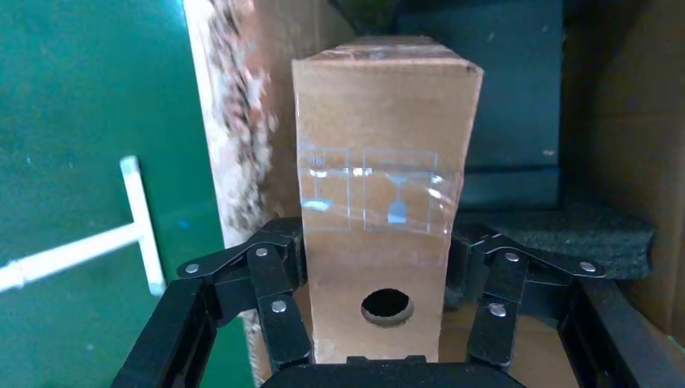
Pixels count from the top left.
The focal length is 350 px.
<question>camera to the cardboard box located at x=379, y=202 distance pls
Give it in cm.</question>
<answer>12 centimetres</answer>
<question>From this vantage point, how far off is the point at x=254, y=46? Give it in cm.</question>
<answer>19 centimetres</answer>
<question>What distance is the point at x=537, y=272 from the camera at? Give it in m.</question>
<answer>0.11 metres</answer>
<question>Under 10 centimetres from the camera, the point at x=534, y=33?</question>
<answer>nope</answer>
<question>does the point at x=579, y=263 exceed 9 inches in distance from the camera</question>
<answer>nope</answer>
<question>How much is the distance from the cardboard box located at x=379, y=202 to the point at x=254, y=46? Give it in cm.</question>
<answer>13 centimetres</answer>
